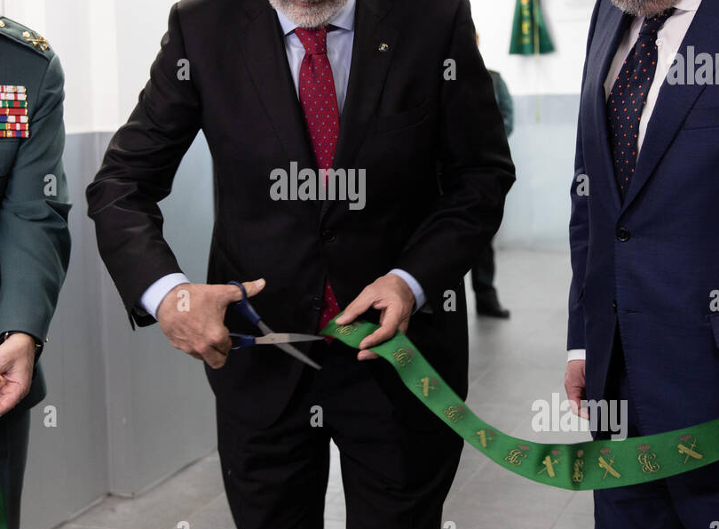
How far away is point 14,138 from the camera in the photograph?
222 cm

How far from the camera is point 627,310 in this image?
2038mm

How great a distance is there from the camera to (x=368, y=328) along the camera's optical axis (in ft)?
6.23

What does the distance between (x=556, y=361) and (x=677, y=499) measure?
4449 mm

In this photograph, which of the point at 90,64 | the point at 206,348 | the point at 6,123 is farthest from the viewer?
the point at 90,64

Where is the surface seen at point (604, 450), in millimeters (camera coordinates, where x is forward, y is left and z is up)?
(1976, -430, -327)

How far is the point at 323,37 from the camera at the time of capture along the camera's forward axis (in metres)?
1.98

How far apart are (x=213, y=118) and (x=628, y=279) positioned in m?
0.81

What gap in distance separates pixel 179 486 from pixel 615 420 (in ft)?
8.86

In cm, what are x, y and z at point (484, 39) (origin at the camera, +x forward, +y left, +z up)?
(1186, -134, 242)

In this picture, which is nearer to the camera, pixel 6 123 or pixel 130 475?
pixel 6 123

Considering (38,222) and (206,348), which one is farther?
(38,222)

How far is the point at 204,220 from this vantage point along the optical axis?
4686 millimetres

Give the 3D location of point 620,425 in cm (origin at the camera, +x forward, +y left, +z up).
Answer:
(212, -49, -30)

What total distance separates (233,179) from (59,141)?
1.74ft

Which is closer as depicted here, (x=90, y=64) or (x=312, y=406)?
(x=312, y=406)

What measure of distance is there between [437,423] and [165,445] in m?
2.69

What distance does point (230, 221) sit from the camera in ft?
6.71

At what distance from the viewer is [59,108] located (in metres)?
2.35

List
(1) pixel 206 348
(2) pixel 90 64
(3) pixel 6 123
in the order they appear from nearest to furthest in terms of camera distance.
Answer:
(1) pixel 206 348, (3) pixel 6 123, (2) pixel 90 64

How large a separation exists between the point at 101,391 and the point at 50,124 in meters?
2.08

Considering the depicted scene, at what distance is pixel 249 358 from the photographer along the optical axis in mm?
2057

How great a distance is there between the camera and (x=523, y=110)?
1175 cm
